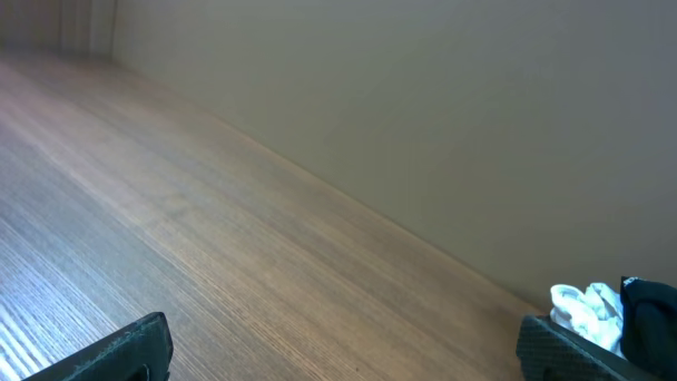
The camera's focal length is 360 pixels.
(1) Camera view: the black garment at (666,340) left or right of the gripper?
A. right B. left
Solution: A.
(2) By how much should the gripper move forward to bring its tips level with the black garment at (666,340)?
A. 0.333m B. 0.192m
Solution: B.
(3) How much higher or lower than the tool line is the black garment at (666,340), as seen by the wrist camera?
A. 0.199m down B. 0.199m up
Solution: A.
